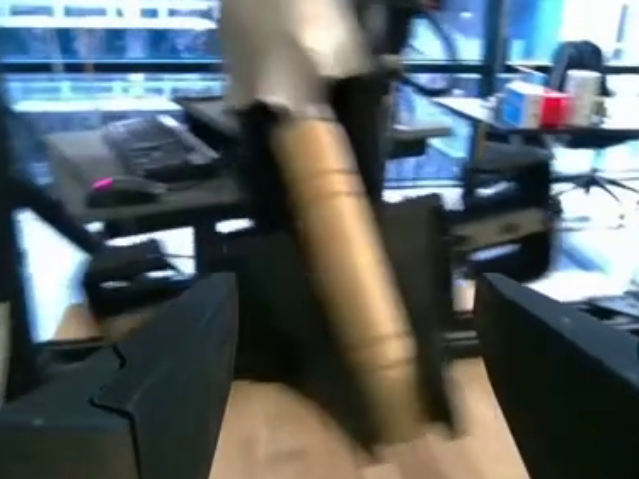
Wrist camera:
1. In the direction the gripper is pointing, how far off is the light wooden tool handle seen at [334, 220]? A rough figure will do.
0.05 m
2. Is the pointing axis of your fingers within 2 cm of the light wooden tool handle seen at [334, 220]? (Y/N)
Y
